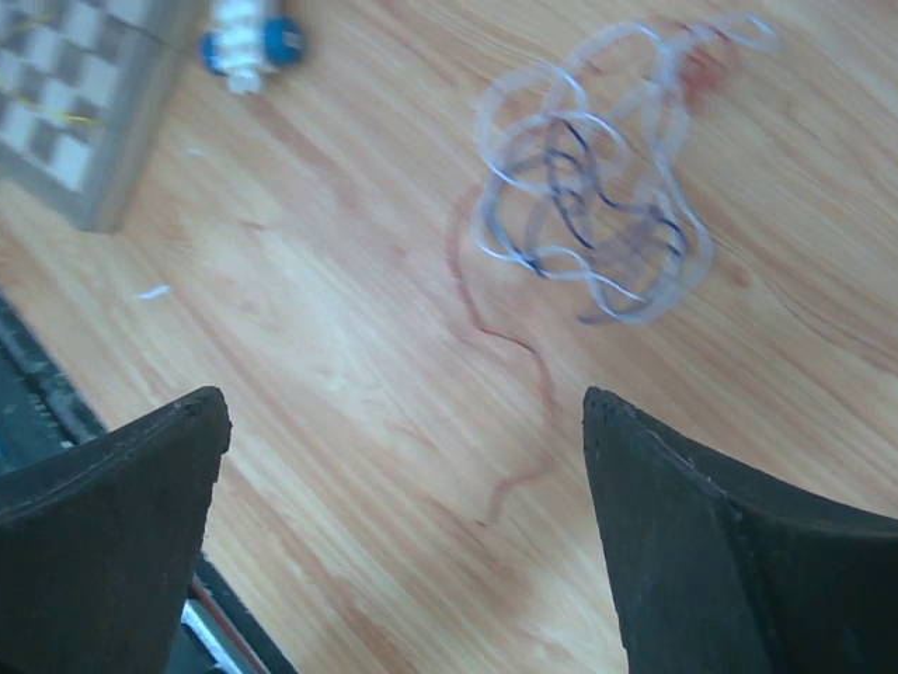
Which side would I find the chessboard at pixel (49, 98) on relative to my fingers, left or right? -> Left
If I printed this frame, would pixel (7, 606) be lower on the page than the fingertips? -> Yes
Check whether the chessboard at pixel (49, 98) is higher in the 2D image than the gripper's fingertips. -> Yes
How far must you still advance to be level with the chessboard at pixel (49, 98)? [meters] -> 0.328 meters
